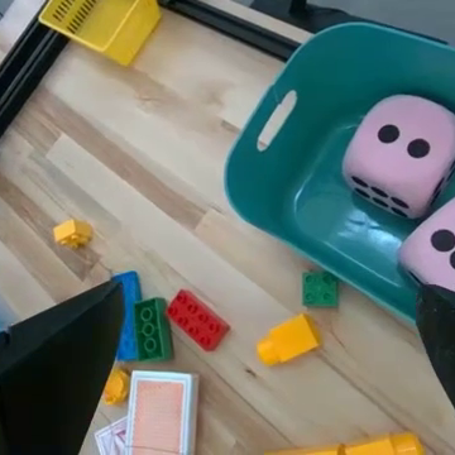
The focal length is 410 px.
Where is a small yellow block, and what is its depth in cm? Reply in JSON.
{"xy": [75, 231], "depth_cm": 49.8}
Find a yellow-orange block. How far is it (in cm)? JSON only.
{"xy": [293, 339], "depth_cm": 37.4}
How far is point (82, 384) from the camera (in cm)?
8.4
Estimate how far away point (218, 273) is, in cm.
44.9
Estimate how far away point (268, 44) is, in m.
0.488
